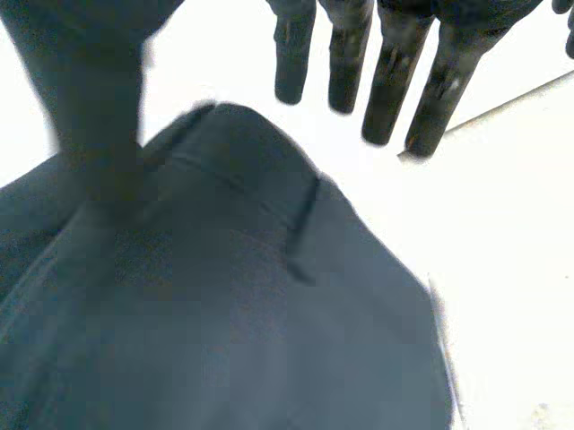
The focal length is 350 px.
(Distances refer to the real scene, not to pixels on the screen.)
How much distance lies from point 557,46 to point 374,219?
52.6cm

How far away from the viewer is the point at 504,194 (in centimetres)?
68.1

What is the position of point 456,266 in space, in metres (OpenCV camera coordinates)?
(0.329, 0.104, 0.672)

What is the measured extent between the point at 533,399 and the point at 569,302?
155mm

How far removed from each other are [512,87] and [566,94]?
9.6cm

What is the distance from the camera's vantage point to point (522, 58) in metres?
0.708

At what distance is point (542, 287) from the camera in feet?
1.854

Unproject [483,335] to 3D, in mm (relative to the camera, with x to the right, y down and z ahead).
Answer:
(333, 206, 584)

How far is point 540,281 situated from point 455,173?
0.290 meters

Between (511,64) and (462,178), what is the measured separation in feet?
0.817

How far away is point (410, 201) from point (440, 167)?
10.5 centimetres

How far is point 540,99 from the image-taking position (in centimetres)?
73.2

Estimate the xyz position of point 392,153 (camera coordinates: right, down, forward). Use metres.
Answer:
(0.260, -0.140, 0.846)

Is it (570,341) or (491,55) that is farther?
(491,55)

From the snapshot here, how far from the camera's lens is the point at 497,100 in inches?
30.49

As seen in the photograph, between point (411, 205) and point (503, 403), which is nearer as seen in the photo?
point (503, 403)

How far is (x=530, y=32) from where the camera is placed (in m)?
0.675

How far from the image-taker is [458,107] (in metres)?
0.792

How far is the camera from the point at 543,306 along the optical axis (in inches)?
21.70

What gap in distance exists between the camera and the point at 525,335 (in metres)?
0.547
